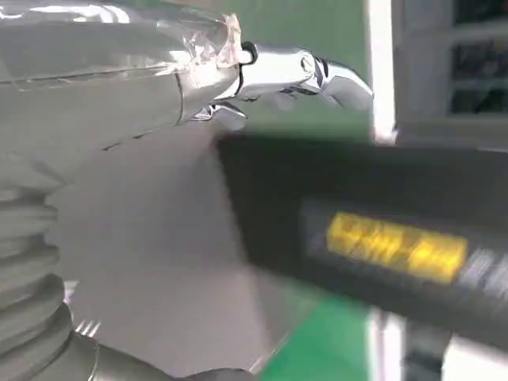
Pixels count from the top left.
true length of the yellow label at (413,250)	9.9 centimeters
